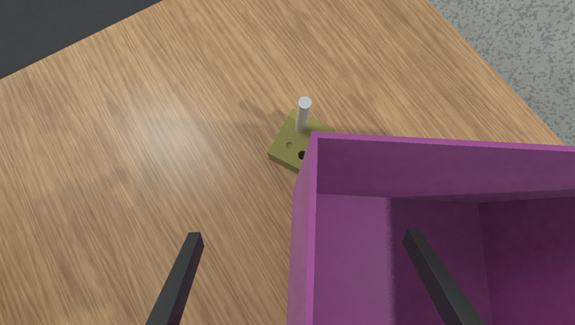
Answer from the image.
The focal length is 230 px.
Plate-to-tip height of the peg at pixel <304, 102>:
2.5 in
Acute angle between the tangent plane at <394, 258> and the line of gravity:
90°
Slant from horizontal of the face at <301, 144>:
0°
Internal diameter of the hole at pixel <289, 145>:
0.3 in
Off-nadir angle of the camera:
13°
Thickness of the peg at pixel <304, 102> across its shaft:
0.5 in
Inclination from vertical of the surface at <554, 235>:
0°
